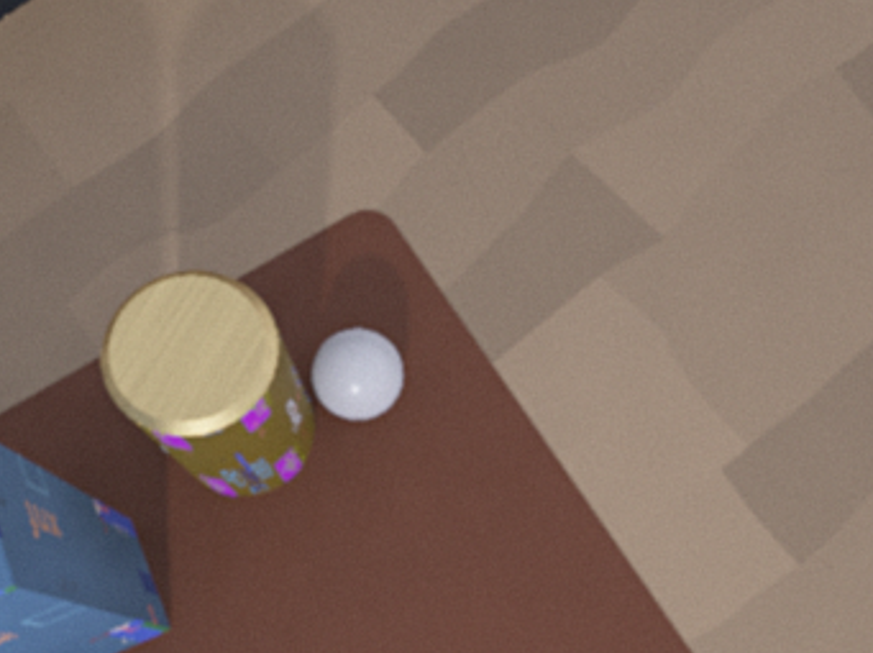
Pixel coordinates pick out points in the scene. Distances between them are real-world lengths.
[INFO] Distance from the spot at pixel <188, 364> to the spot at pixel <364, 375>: 10.3 cm
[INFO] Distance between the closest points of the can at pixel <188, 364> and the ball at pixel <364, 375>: 0.5 cm
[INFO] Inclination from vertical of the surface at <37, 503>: 0 deg
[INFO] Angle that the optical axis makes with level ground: 69 deg
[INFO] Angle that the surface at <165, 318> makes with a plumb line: 90 deg
